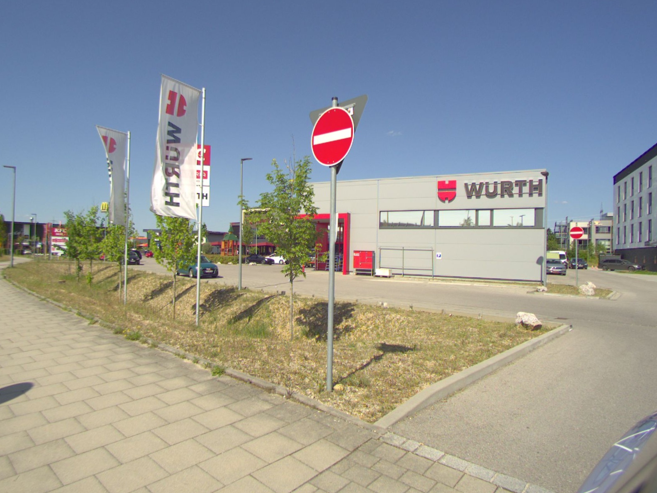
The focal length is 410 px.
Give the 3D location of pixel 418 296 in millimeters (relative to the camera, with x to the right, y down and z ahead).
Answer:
(3681, 1968, 17384)

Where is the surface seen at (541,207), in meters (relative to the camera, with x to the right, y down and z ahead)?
(12.59, -2.25, 25.53)

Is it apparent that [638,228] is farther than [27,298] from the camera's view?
Yes

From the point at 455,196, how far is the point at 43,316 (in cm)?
2436

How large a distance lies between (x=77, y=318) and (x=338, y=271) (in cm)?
2638

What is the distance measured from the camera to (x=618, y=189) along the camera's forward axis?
70571 millimetres

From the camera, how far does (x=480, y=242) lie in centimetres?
2686

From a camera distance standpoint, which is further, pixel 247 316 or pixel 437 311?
pixel 247 316

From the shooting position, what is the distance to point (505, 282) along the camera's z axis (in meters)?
23.3

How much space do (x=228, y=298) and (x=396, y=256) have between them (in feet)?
47.8

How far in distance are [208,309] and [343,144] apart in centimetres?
1452

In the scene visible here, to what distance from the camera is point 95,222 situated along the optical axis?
26.4 meters

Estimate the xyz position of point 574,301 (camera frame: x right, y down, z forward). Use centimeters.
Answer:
(907, 197, 1603)

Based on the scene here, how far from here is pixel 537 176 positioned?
25643 millimetres

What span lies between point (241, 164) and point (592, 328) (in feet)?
48.0

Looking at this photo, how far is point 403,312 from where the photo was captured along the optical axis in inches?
489

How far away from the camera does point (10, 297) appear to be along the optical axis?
10.8 meters

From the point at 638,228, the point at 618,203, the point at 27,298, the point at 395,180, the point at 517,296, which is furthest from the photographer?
the point at 618,203

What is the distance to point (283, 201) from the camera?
403 inches

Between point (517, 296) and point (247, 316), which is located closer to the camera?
point (247, 316)

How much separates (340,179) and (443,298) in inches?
627

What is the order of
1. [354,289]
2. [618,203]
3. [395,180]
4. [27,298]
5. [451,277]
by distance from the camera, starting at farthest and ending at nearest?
[618,203], [395,180], [451,277], [354,289], [27,298]

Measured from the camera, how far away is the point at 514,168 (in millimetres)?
26058
